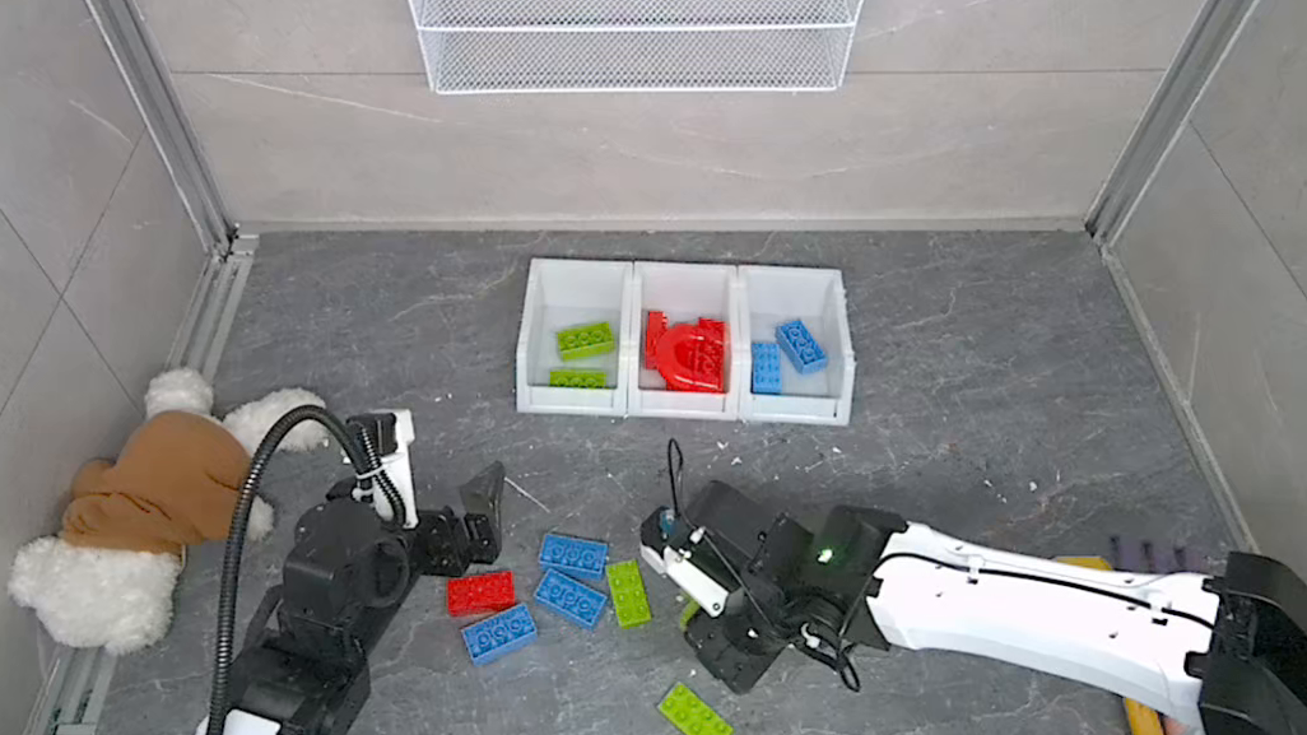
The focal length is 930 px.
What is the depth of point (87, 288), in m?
0.967
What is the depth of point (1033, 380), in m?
1.084
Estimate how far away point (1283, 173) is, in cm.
95.9
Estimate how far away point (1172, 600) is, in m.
0.472
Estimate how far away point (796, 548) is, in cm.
65.0
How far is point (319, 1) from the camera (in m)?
1.015
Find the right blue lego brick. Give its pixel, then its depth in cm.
(767, 363), 107.3 cm
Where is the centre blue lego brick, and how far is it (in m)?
(562, 595), 0.899 m
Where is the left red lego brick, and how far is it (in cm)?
(468, 594), 89.4 cm
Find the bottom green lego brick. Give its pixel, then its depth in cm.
(698, 722), 83.2 cm
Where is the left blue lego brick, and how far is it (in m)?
(487, 641), 0.872 m
